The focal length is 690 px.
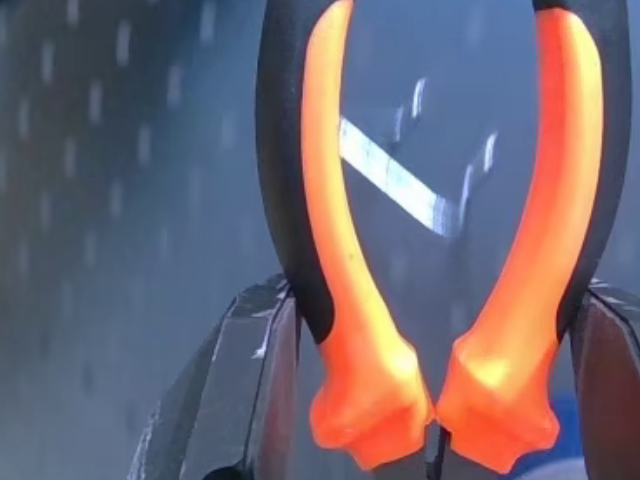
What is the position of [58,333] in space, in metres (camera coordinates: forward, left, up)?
(0.292, 0.107, -0.038)

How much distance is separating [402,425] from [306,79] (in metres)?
0.062

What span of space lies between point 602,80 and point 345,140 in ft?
0.387

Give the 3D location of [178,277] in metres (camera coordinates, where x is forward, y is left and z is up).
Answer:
(0.261, 0.052, -0.014)

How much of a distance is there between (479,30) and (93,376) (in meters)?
0.202

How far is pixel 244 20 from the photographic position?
0.761 ft

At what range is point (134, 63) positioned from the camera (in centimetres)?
25.3

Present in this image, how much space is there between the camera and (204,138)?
0.808 feet

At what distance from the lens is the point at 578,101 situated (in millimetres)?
111

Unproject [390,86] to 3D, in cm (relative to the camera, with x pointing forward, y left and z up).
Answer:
(21.4, -2.2, 4.8)

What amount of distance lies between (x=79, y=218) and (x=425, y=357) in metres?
0.146

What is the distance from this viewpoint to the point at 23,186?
0.938 feet

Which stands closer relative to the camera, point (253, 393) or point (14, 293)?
point (253, 393)

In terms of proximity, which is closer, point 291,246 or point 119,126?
point 291,246

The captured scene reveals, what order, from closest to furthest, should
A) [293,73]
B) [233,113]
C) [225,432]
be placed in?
1. [225,432]
2. [293,73]
3. [233,113]

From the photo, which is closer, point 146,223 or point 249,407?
point 249,407

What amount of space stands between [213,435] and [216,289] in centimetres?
16.6

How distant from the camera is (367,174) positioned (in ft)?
0.725

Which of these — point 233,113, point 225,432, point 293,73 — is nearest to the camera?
point 225,432

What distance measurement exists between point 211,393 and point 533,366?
5.4 centimetres

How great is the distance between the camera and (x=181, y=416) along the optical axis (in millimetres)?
96

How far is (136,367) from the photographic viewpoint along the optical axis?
277 millimetres

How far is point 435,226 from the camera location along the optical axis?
0.215 meters
